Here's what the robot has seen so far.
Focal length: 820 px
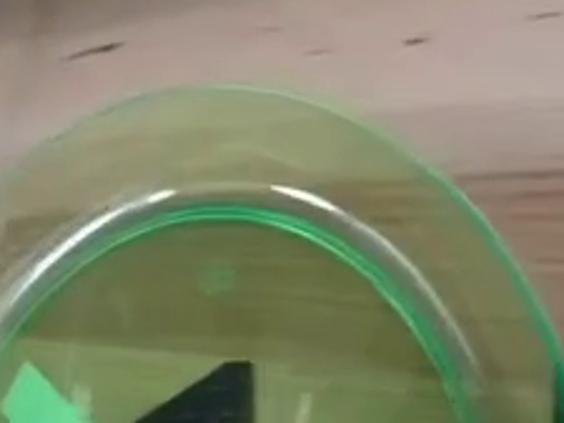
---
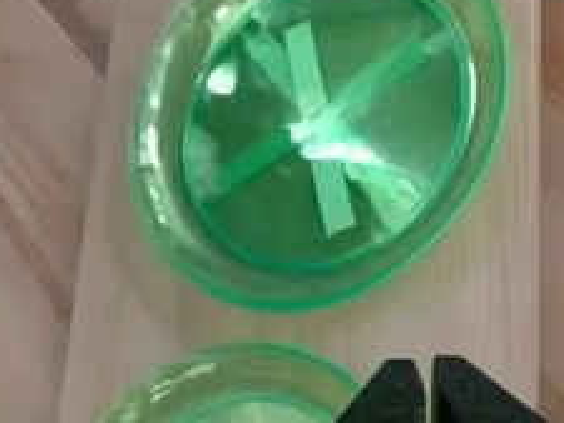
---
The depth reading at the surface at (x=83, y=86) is 459 mm.
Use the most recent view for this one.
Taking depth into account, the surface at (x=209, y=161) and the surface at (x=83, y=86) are 155 mm apart.
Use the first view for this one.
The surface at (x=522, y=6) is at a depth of 116 mm.
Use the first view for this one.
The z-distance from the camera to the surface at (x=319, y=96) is 132 mm.
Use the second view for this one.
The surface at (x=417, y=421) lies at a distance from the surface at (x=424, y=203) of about 209 mm.
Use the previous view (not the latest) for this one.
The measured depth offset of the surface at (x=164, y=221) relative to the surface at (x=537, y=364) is 41 mm.
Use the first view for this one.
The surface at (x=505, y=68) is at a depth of 115 mm.
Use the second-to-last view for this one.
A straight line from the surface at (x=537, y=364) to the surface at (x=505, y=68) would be 42 mm long.
